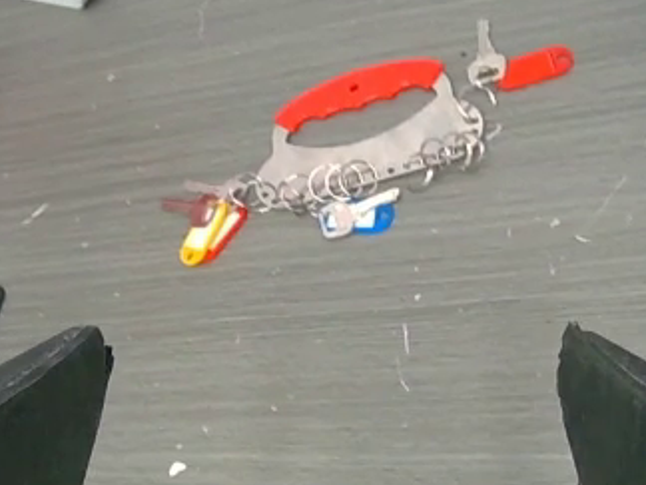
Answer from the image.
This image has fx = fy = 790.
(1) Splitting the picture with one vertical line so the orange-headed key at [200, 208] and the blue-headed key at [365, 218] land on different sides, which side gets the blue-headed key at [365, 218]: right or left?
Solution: right
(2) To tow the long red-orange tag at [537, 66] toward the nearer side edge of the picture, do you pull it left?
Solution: no
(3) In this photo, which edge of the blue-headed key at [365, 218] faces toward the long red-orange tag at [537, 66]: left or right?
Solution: right
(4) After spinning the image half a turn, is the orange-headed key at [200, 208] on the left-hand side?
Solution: no
